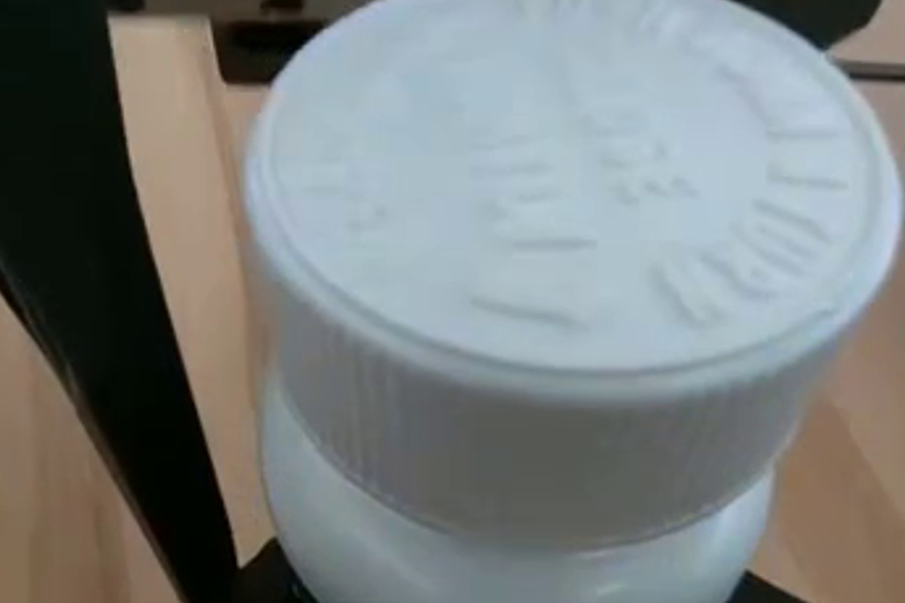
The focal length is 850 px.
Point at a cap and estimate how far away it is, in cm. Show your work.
Position in the image: (577, 185)
Endpoints: (259, 258), (893, 258)
Span in the image = 893 − 259 = 634 px
True span ≈ 3.9 cm
Depth = focal length × true span ÷ span in the image = 850 × 3.9 ÷ 634 = 5.2 cm
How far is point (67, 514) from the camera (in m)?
0.206
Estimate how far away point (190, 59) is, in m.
0.310
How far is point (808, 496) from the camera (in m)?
0.261
